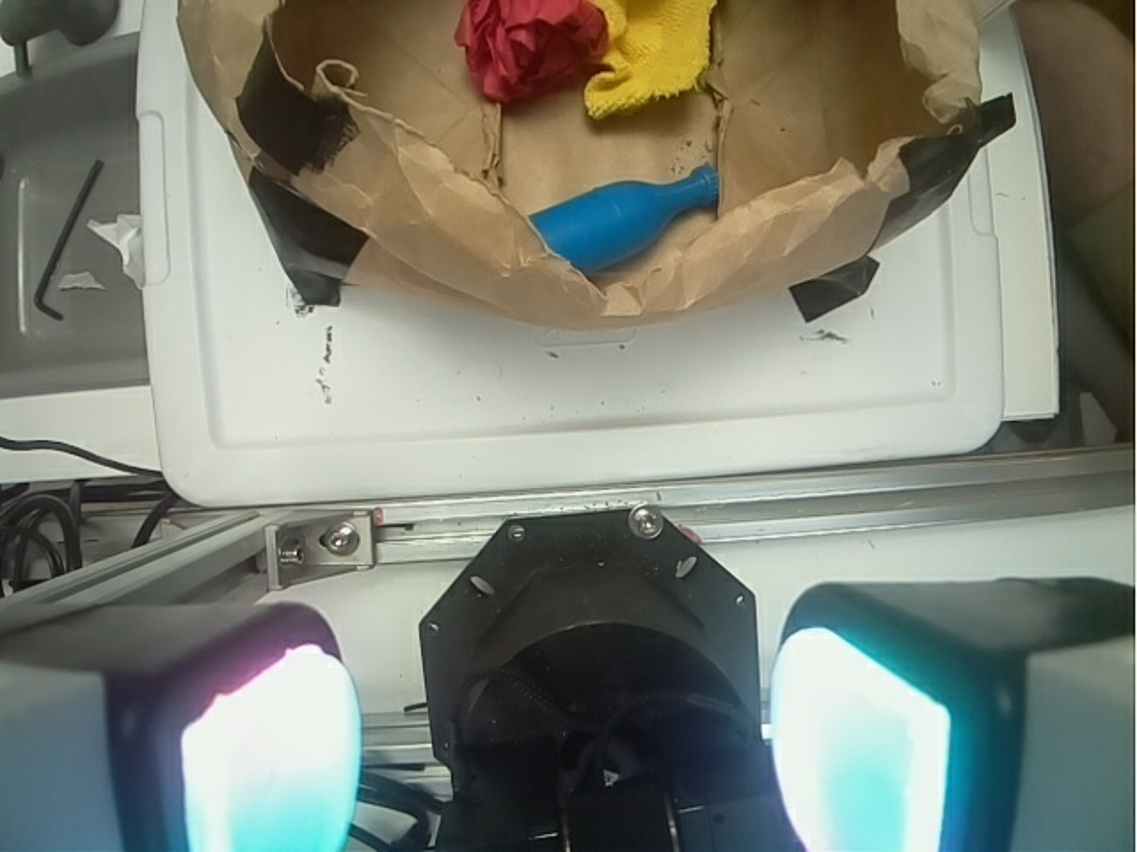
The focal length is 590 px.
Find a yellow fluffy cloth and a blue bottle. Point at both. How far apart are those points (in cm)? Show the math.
Yellow fluffy cloth: at (658, 57), depth ≈ 25.6 cm
Blue bottle: at (610, 222), depth ≈ 25.4 cm
Offset across the image ≈ 8.1 cm
Depth offset = 25.6 - 25.4 = 0.2 cm
Total distance = √(offset across the image² + depth offset²) = √(8.1² + 0.2²) = 8.1 cm
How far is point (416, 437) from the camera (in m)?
0.28
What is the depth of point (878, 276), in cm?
27.8
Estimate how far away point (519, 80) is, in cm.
25.2
